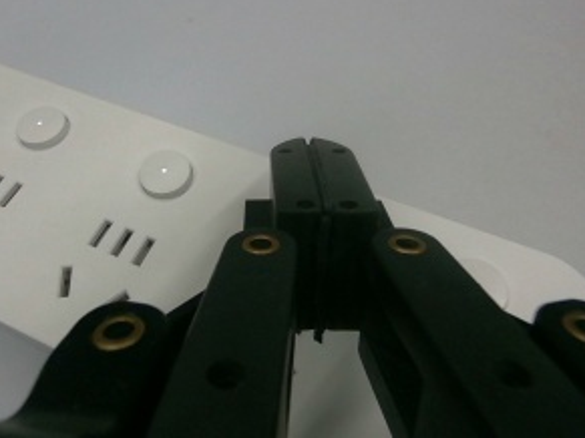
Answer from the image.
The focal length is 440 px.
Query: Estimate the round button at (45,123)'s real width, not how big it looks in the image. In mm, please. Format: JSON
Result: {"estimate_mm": 14}
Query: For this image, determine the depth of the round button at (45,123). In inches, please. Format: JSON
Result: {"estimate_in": 5.1}
